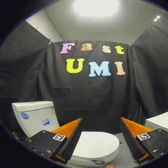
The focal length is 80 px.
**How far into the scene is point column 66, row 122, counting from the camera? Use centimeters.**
107.2

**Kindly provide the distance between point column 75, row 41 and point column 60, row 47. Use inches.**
16.4

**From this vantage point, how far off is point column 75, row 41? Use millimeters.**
1619

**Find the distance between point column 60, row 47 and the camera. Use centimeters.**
151.0

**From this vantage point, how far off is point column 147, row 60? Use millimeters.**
817

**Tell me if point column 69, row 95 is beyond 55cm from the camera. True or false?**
True.

